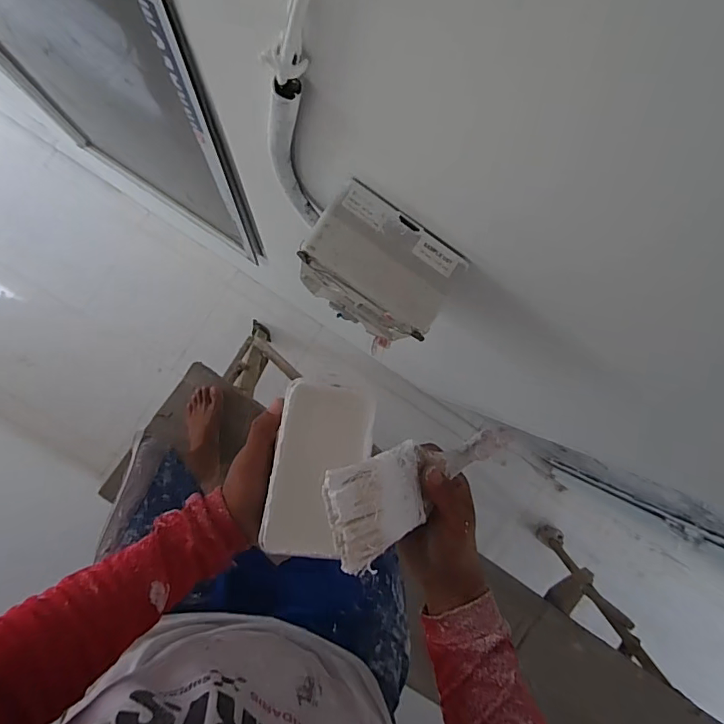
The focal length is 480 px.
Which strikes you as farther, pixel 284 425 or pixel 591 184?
pixel 591 184

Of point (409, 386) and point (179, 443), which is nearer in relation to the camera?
point (179, 443)

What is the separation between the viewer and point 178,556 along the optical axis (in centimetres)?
39.7

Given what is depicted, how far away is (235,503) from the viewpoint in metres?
0.412

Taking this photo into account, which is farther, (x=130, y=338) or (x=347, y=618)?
(x=130, y=338)

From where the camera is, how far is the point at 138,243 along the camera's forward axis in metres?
2.231

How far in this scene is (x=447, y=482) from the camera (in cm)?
39.8

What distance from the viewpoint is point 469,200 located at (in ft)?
5.182

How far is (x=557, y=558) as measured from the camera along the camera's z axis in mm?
2339

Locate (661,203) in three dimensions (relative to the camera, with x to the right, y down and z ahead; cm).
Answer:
(71.3, -37.8, 115.3)

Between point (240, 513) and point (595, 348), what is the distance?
126.0 cm

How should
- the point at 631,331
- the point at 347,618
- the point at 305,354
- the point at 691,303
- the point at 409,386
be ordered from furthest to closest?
the point at 305,354
the point at 409,386
the point at 631,331
the point at 691,303
the point at 347,618

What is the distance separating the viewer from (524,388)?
166.7 centimetres

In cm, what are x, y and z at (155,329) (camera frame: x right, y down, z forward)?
(-99.4, -15.7, 232.3)

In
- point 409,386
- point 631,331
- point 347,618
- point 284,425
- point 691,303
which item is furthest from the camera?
point 409,386

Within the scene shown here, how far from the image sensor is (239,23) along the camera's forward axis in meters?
0.709

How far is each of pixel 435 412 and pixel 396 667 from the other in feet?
4.870

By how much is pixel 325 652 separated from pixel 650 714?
4.475 ft

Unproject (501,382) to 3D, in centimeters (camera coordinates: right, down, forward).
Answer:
(50.3, 7.4, 174.3)

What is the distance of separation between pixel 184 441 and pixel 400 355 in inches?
43.58

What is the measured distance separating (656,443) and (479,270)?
0.770 meters

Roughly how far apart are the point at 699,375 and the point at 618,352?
0.260 meters

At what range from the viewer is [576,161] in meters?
1.328
